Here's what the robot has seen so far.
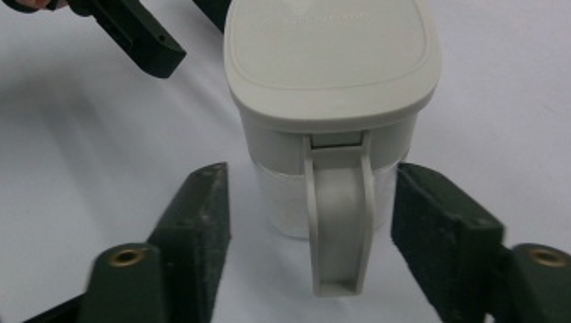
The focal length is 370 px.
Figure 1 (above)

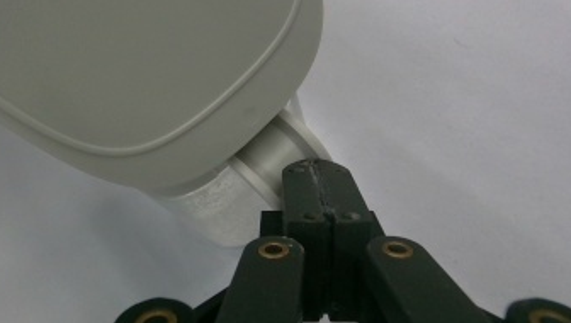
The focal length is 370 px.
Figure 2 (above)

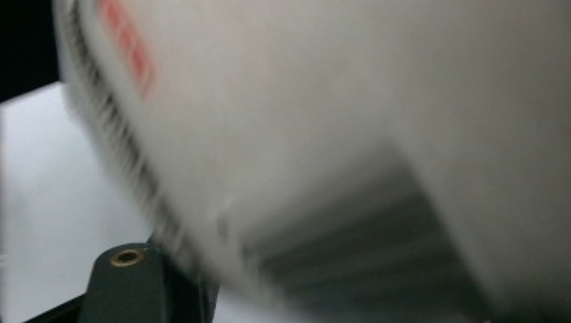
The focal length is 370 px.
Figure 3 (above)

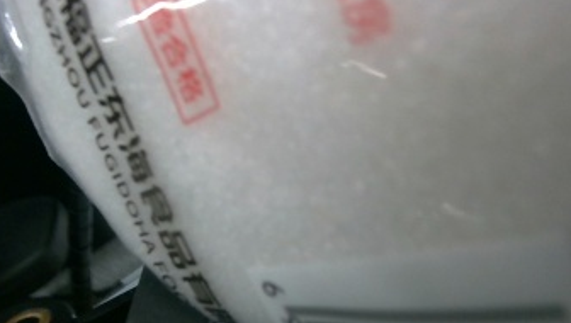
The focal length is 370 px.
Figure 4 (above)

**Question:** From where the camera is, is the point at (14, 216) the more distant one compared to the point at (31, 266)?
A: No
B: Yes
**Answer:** B

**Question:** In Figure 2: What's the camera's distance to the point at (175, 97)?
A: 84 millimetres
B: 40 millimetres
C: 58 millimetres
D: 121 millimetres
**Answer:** A

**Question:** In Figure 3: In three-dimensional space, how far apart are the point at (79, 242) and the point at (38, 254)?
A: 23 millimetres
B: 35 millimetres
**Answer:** A

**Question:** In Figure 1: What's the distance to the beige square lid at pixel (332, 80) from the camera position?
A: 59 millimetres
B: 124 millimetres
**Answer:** B

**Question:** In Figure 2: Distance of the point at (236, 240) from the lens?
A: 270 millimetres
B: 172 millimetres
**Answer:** B

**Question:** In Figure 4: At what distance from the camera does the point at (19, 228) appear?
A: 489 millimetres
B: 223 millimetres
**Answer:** B

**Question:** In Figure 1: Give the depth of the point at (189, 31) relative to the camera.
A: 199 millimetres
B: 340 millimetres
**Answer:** B

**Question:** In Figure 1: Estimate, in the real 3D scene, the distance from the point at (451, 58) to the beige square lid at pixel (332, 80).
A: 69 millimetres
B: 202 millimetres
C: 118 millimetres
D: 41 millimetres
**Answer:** B

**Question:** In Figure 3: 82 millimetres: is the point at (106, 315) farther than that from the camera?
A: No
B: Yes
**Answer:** A

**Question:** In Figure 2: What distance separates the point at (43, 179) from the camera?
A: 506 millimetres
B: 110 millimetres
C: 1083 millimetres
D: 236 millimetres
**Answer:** D

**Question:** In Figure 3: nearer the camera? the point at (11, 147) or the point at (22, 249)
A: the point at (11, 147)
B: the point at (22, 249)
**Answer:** B

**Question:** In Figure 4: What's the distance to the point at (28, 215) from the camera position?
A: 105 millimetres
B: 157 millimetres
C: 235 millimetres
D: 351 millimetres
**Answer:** C

